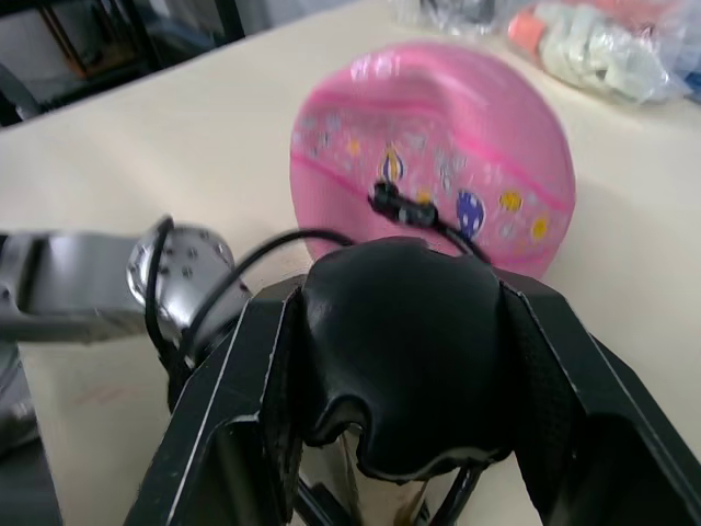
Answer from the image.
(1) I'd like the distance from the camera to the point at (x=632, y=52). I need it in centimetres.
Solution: 43.6
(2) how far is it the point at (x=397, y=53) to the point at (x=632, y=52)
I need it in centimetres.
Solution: 34.6
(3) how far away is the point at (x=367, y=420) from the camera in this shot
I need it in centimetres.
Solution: 6.4
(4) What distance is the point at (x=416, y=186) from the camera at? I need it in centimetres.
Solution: 25.6
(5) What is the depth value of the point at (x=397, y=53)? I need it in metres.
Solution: 0.238
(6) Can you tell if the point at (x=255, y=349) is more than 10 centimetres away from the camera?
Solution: Nope.
